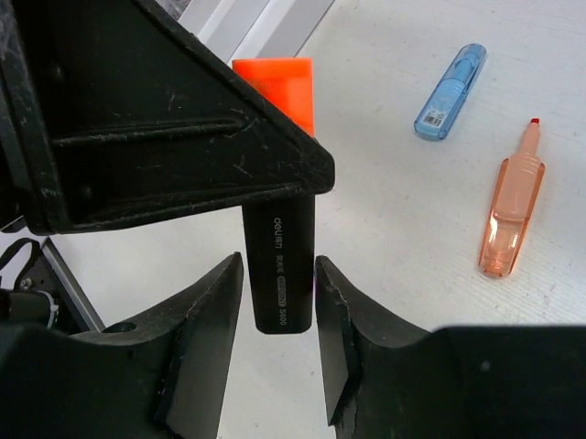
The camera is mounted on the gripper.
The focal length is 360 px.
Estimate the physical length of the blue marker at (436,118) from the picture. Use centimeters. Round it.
I'd say 9 centimeters.
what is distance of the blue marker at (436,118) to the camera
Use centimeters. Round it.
It's about 28 centimeters away.
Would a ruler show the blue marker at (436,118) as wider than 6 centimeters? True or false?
False
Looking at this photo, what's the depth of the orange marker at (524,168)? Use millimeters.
Maybe 243 millimeters.
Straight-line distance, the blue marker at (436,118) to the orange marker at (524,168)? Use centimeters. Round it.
Somewhere around 7 centimeters.
